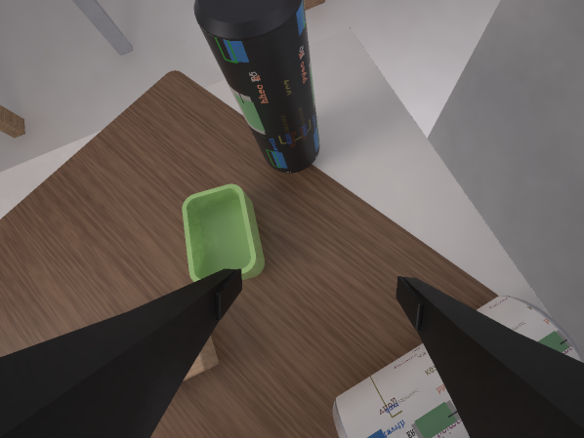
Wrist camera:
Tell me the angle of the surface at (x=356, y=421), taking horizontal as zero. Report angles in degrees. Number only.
41
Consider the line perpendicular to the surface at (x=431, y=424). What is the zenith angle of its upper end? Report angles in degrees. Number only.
3
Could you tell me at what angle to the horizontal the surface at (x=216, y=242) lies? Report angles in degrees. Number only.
0
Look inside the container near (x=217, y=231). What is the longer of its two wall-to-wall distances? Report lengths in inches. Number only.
2.6
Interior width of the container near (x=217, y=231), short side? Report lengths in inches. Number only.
1.7
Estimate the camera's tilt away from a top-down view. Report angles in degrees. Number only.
21
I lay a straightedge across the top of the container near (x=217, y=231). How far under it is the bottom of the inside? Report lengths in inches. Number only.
0.8
